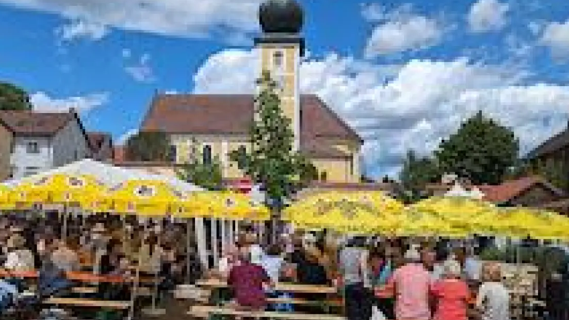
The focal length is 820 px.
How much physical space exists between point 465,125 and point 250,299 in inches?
2205

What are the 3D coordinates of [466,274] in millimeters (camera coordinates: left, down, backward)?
(-3563, 2239, -16393)

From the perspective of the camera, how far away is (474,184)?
64.6 metres

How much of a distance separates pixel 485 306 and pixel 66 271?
680 centimetres

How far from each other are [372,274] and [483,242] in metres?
26.5

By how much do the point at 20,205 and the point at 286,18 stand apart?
60.4 m

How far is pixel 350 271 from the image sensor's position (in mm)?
12609

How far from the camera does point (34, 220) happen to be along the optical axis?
86.9 ft

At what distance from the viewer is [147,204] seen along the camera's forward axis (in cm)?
1404

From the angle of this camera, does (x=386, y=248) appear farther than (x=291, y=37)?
No

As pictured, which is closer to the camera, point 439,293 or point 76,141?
point 439,293

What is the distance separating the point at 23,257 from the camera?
44.9 ft

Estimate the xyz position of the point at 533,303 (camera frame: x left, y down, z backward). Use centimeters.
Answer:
(-511, 294, -1729)

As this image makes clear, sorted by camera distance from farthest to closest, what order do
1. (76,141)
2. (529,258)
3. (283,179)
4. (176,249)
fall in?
1. (76,141)
2. (283,179)
3. (529,258)
4. (176,249)

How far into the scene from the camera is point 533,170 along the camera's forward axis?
59991mm

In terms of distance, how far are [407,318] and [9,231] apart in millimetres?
9709

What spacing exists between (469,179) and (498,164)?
301cm

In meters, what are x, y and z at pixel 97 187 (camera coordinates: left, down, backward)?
(3.35, 0.49, -14.56)

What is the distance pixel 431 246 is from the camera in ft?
68.5

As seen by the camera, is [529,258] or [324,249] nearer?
[324,249]

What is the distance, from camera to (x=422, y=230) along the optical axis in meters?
15.1

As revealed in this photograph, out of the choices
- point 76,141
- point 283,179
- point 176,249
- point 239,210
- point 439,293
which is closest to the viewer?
point 439,293

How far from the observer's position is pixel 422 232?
15.1 m
